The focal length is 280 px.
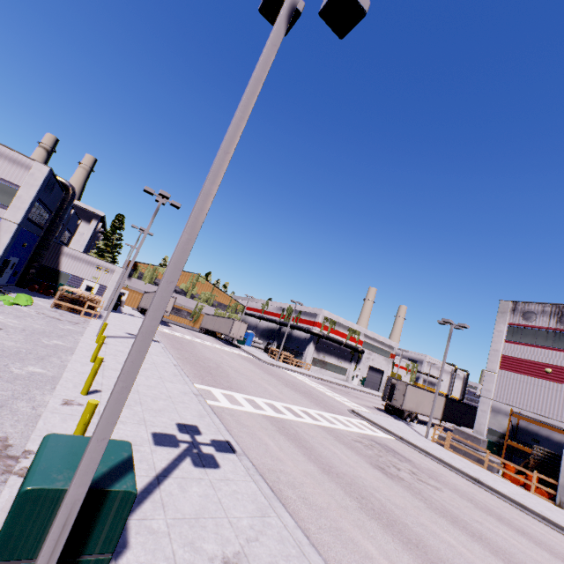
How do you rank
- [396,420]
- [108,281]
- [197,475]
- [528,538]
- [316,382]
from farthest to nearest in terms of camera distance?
[316,382], [108,281], [396,420], [528,538], [197,475]

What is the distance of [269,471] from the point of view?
28.8 ft

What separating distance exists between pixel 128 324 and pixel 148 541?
83.3 ft

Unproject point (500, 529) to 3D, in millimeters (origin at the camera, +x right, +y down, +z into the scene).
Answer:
(8272, 9375, 10695)

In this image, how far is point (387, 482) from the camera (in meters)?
11.3

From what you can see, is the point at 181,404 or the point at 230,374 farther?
the point at 230,374

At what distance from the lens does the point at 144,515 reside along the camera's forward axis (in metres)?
4.97

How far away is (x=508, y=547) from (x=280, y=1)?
16.6m

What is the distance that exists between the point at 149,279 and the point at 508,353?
53.1 metres

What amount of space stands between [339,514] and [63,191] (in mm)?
34710

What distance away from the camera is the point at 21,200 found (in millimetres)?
21297

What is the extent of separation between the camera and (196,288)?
56.4 metres

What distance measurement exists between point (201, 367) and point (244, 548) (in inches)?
655

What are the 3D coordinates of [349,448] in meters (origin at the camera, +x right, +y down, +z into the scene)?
(3.32, 8.23, 13.89)

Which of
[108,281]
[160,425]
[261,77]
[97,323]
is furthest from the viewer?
[108,281]

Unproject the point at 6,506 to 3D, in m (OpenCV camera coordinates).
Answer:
(-4.01, 3.27, 4.11)

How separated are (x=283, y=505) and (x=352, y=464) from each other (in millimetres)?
5953

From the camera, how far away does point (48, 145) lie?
6097cm

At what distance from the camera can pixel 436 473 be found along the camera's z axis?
15.0m

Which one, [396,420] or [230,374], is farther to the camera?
[396,420]

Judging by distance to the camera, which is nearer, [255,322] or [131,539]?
[131,539]

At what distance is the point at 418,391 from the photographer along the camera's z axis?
30953mm

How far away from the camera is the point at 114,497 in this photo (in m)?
3.77
